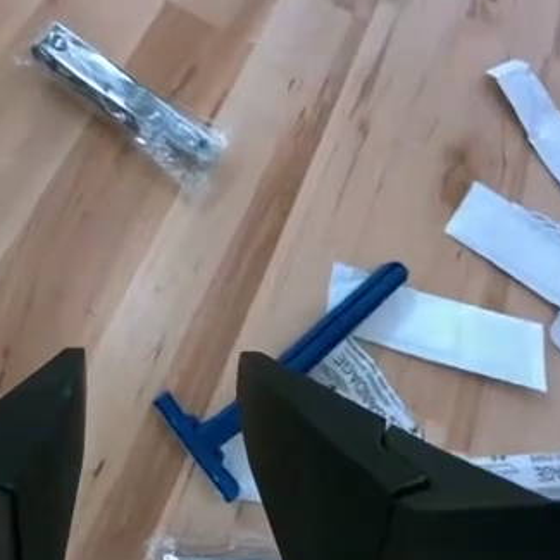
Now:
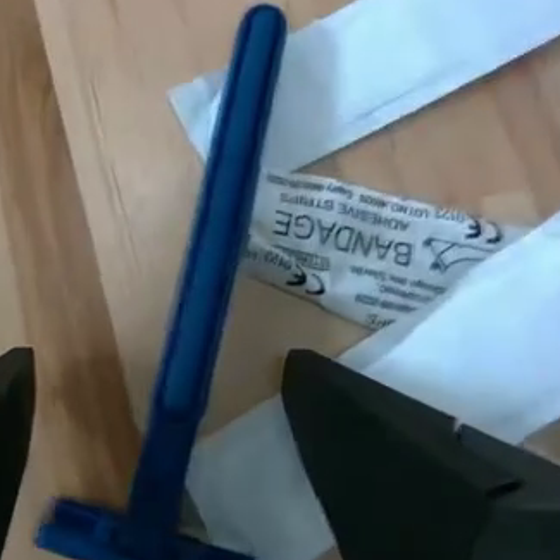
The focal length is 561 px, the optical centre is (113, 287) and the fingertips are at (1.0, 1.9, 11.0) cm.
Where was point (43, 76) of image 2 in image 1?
[286, 207]
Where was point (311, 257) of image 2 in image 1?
[342, 383]
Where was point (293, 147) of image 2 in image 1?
[368, 329]
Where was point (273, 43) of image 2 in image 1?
[394, 286]
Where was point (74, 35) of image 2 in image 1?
[313, 202]
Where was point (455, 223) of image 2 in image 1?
[407, 419]
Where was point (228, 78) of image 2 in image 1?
[365, 283]
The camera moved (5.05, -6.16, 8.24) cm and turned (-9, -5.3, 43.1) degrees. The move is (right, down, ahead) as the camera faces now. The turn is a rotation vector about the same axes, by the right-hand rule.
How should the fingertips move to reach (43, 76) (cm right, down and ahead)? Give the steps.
Match in image 1: (286, 207)
Lens distortion: small
With the camera's turn undone = (286, 207) rotated by (9, 5.3, -43.1) degrees = (206, -7)
Disparity in x = 206 - 43 = 163 px
Pixels from centre = 206 - 113 = 93 px
Depth = (focal length * move right - pixels from centre * move ahead) / disparity = (561 * 5.05 - 93 * 8.24) / 163 = (2833.05 - 766.32) / 163 = 2066.73 / 163 = 12.7 cm
Right of the camera = (x - centre x) * depth / focal length = (43 - 113) * 12.7 / 561 = -1.6 cm
Down from the camera = (y - centre y) * depth / focal length = (76 - 287) * 12.7 / 561 = -4.8 cm
Offset = (right, down, depth) - fingertips = (-1.6, -4.8, 12.7) - (1.0, 1.9, 11.0) = (-2.6, -6.7, 1.7) cm
Is that point where the fingertips would close? no
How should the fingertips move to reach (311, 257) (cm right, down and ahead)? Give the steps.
Match in image 1: (342, 383)
Lens distortion: small
With the camera's turn undone = (342, 383) rotated by (9, 5.3, -43.1) degrees = (375, 93)
Disparity in y = 93 - 257 = -164 px
Pixels from centre = 93 - 287 = -194 px
Depth = (focal length * move down - pixels from centre * move ahead) / disparity = (561 * (-6.16) - (-194) * 8.24) / (-164) = (-3455.76 - (-1598.56)) / (-164) = -1857.2 / (-164) = 11.3 cm
Right of the camera = (x - centre x) * depth / focal length = (311 - 113) * 11.3 / 561 = 4.0 cm
Down from the camera = (y - centre y) * depth / focal length = (257 - 287) * 11.3 / 561 = -0.6 cm
Offset = (right, down, depth) - fingertips = (4.0, -0.6, 11.3) - (1.0, 1.9, 11.0) = (3.0, -2.5, 0.3) cm
Is that point where the fingertips would close? no
